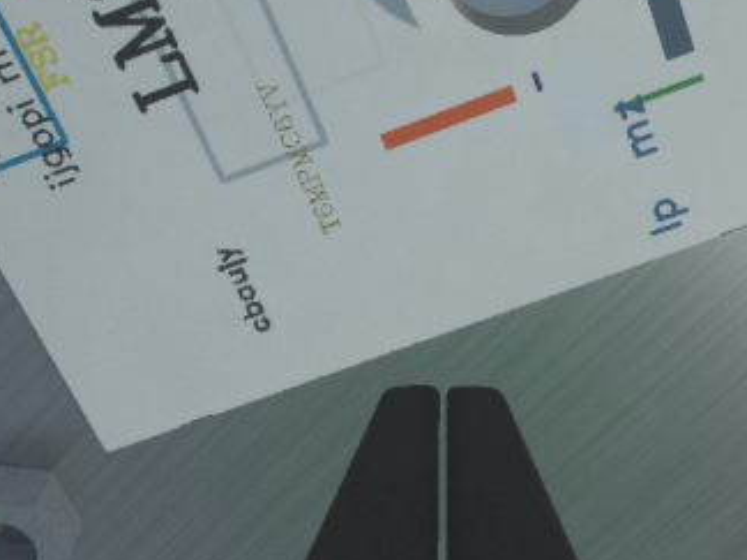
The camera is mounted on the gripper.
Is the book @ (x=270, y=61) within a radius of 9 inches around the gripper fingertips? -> Yes.
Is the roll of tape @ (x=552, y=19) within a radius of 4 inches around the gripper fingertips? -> No.
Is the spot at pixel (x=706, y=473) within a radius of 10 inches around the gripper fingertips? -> Yes.
